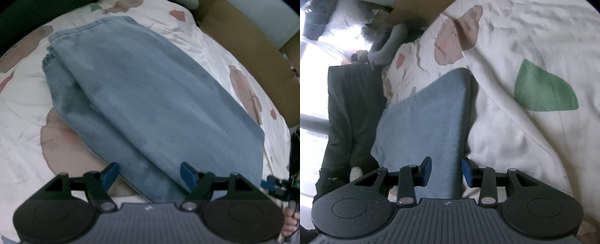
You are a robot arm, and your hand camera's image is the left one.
So how far away from us is the white printed bedding at column 221, row 62 in this picture?
(A) 84 mm (B) 786 mm (C) 372 mm (D) 176 mm
Answer: C
Next, the distance between the folded jeans at column 150, row 98 and the white printed bedding at column 221, row 62.
(A) 185 mm (B) 98 mm (C) 663 mm (D) 350 mm
Answer: D
How much distance lies between pixel column 159, row 134 and pixel column 179, row 197, point to point?
(A) 143 mm (B) 88 mm
Answer: B
From this vantage point, how far off is the folded jeans at column 150, row 98?
(A) 104 mm (B) 189 mm
Answer: B
Of pixel column 153, row 104 and pixel column 119, row 118, which sits deeper in the scene?
(A) pixel column 153, row 104 (B) pixel column 119, row 118
Answer: A
how far pixel column 119, row 118 from pixel column 87, row 121
(A) 38 mm (B) 25 mm
Answer: A
how far away is pixel column 175, row 102 from pixel column 153, row 104
(A) 41 mm (B) 82 mm
Answer: A
